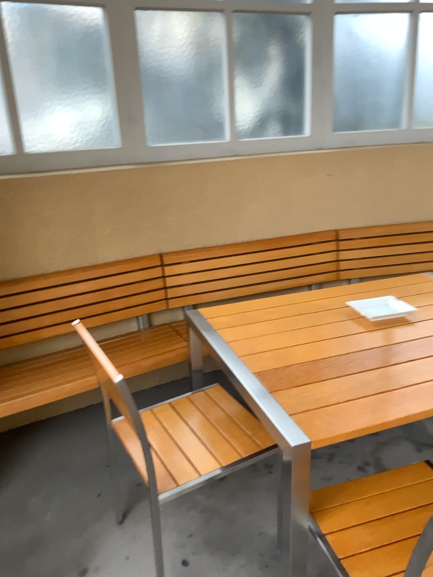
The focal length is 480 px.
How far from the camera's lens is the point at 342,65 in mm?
2830

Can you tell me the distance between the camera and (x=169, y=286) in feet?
8.44

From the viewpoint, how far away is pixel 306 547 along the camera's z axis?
3.90ft

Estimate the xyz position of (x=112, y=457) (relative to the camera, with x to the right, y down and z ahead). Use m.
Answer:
(-0.44, 0.76, 2.06)

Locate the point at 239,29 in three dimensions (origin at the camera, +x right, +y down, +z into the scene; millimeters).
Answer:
(127, -1371, 2580)

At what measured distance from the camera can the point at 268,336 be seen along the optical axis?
64.5 inches

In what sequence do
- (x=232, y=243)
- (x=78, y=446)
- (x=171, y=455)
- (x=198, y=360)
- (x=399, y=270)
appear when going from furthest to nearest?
(x=399, y=270) > (x=232, y=243) > (x=78, y=446) > (x=198, y=360) > (x=171, y=455)

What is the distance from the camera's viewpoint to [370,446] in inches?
85.1

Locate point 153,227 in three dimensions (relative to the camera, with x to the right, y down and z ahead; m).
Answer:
(-0.33, -0.29, 2.54)

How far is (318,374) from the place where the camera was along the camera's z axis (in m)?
1.39

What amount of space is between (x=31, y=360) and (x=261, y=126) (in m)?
1.81

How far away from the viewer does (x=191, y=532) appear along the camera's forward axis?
1763 millimetres

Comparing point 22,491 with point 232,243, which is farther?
point 232,243

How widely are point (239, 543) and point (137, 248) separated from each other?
148 centimetres

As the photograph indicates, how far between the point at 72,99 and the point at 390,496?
85.1 inches

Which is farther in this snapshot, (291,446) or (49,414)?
(49,414)

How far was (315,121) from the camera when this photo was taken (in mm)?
2830

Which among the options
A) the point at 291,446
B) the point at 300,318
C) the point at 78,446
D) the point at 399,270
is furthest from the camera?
the point at 399,270

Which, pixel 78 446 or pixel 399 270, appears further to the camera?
pixel 399 270

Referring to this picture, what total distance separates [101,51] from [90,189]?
678 mm

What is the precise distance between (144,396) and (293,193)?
143 centimetres

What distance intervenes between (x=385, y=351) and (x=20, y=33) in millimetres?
2057

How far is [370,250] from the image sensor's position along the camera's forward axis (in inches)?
115
